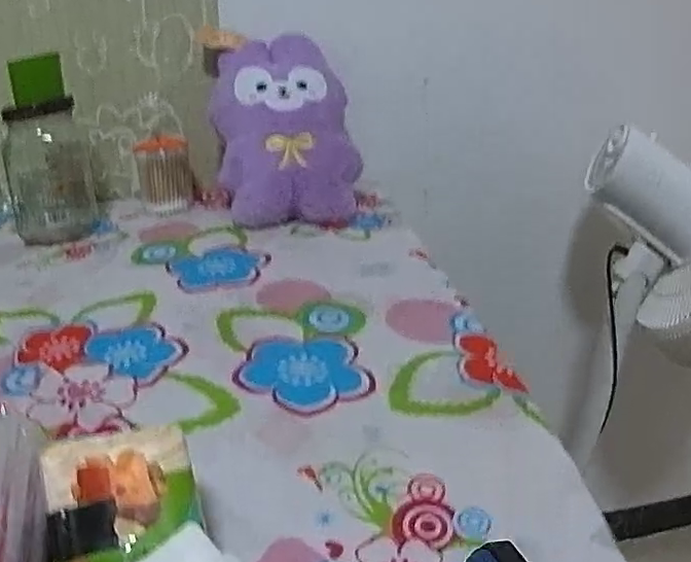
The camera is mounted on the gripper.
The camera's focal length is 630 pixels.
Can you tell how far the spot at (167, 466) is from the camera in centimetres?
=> 20 cm
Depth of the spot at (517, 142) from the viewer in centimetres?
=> 77 cm
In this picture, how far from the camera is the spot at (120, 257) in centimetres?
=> 53 cm
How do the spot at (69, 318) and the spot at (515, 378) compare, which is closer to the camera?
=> The spot at (515, 378)
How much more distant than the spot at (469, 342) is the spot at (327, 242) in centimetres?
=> 16 cm
